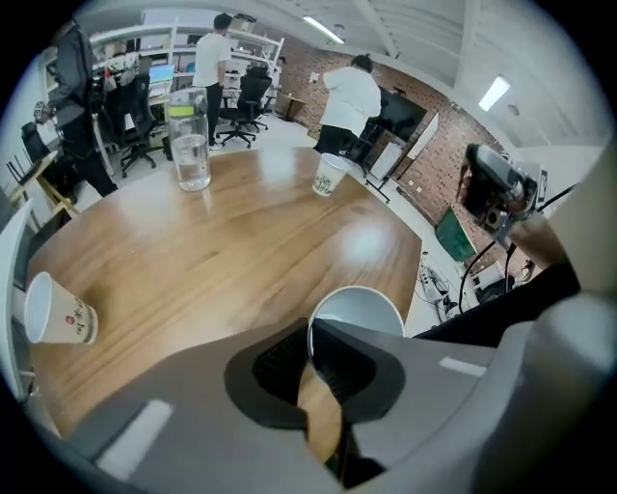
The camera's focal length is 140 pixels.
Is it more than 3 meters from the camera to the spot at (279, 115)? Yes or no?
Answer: yes
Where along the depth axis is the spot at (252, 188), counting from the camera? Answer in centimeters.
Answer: ~28.8 centimeters
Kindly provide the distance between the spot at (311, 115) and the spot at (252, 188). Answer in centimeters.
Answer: ~483.9 centimeters
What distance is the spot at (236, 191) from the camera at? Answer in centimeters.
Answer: ~26.8 centimeters
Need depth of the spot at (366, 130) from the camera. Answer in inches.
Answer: ~97.7 inches
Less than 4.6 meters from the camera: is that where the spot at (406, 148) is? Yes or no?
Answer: yes
